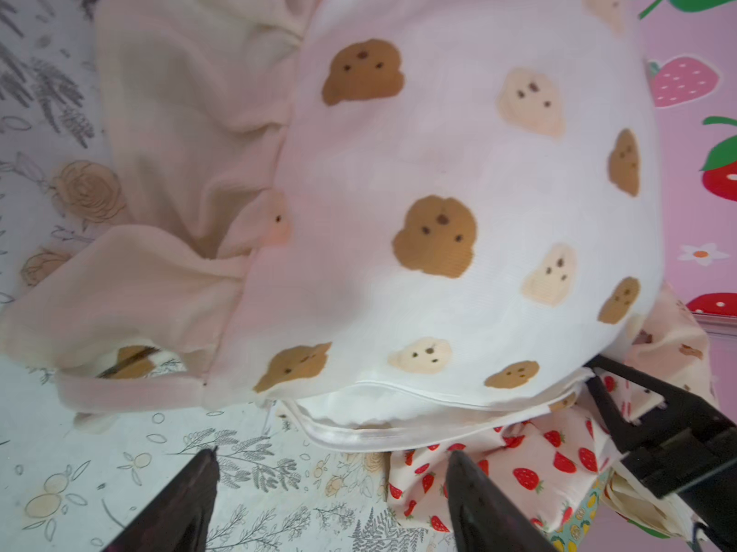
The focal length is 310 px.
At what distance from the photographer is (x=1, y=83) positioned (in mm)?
114

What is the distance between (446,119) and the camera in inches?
5.38

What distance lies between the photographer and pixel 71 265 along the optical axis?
11.9 cm

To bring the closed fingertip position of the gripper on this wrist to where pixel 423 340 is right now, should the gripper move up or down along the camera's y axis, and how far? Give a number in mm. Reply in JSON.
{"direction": "up", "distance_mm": 22}

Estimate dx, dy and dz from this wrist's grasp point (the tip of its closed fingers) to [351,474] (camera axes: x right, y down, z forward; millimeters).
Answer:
(-7, 116, 182)

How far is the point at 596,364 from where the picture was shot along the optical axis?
0.275 metres

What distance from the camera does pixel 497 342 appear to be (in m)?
0.182

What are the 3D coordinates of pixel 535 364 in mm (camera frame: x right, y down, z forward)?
(108, 55, 215)

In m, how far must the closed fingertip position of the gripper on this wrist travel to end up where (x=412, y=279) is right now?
0.074

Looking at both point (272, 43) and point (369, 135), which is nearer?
point (369, 135)

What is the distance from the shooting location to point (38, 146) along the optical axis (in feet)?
0.404

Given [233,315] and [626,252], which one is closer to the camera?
[233,315]

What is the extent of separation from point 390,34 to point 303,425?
21.2 centimetres

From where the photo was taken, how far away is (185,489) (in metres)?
0.070

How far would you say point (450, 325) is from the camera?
0.159m

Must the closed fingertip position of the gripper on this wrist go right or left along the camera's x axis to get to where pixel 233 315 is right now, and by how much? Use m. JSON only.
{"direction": "left", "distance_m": 0.049}

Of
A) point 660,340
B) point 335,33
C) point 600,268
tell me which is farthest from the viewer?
point 660,340

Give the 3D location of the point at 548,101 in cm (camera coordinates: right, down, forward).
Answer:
(8.1, -7.5, 15.3)

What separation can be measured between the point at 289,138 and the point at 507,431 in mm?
281

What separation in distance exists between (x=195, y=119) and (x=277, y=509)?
0.253 metres

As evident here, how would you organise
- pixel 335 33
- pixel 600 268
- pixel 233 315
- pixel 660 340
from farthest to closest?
pixel 660 340, pixel 600 268, pixel 335 33, pixel 233 315

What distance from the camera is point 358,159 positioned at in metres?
0.131

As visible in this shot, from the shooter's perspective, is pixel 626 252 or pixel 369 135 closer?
pixel 369 135

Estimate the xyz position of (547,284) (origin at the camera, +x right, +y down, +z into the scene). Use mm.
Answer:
(93, 5, 174)

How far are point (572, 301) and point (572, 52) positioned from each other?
0.119 metres

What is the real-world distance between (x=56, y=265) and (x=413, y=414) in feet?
0.740

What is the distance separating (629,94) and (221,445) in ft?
0.987
